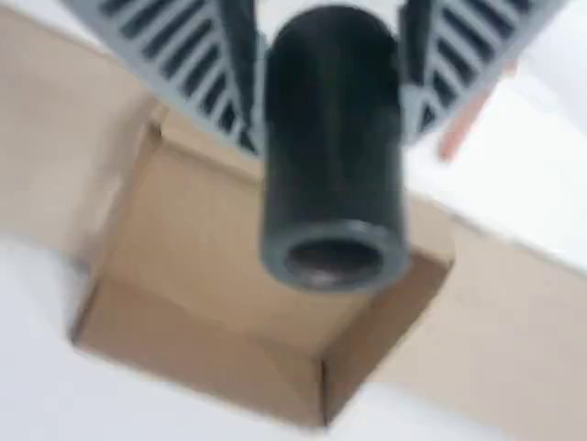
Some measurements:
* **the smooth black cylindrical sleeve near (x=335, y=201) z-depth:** 96 millimeters
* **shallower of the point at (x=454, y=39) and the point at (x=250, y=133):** the point at (x=454, y=39)
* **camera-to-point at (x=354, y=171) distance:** 99 millimeters
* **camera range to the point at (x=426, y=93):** 105 millimeters
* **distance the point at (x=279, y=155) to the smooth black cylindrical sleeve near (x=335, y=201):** 22 millimeters
